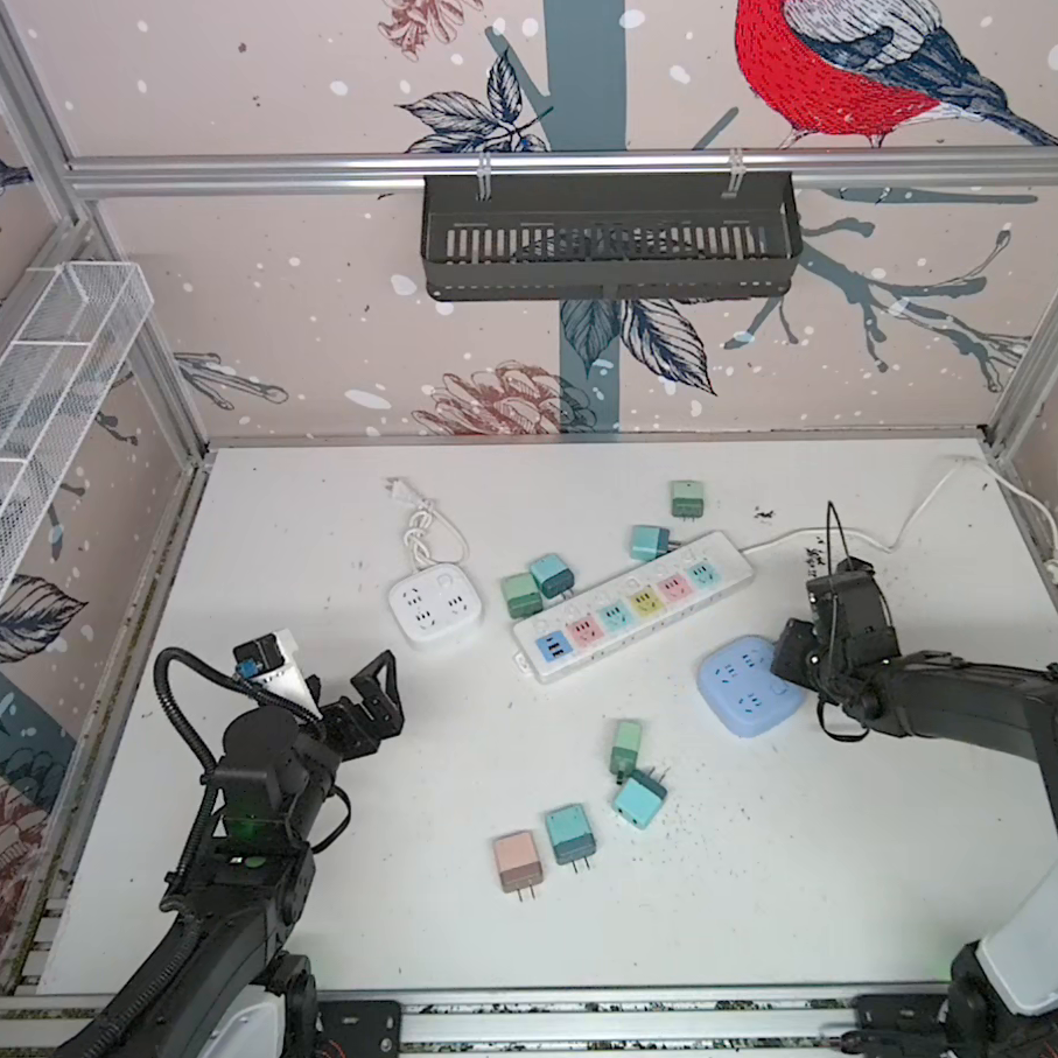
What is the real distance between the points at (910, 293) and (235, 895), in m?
1.02
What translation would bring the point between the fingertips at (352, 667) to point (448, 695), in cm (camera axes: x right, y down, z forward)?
8.4, 5.3, 11.1
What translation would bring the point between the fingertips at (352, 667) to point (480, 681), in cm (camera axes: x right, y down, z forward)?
11.9, 3.9, 12.1
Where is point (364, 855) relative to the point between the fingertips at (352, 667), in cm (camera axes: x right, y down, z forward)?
1.1, 19.3, 0.3
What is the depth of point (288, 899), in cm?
63.7
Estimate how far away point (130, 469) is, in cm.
114.2
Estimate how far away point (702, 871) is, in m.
0.85
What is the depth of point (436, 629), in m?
1.00
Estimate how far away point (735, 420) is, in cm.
125.8
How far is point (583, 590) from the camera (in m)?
1.04
